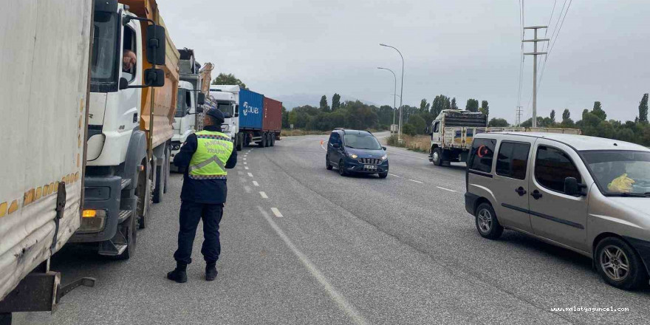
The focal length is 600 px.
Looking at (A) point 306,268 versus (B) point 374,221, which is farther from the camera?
(B) point 374,221

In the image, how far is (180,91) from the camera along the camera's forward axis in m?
15.1

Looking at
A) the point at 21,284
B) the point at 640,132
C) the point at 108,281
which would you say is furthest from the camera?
the point at 640,132

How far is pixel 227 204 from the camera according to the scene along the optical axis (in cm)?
1201

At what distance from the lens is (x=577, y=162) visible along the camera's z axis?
7141mm

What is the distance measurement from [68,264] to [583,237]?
18.8ft

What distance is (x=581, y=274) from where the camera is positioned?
22.5 ft

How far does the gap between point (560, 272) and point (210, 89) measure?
1035 inches

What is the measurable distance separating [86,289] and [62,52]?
10.3 ft

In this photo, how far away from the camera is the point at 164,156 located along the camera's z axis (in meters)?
11.7

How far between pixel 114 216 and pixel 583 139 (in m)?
5.75

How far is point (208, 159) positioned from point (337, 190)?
9.27 metres

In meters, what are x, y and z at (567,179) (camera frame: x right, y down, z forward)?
(2.78, 0.20, 6.88)

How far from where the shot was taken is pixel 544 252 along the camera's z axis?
8.03 meters

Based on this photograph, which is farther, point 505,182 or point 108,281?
point 505,182

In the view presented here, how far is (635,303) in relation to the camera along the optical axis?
5695 mm

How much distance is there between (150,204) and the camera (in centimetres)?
1046

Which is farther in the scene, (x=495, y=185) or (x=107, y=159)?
(x=495, y=185)

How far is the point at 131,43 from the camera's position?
6816mm

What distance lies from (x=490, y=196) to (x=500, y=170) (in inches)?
17.2

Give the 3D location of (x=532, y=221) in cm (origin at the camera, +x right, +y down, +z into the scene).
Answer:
(268, 76, 775)

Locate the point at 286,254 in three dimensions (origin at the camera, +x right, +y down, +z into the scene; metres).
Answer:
(-0.48, 1.15, 7.51)

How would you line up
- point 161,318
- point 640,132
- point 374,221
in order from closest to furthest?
point 161,318 → point 374,221 → point 640,132
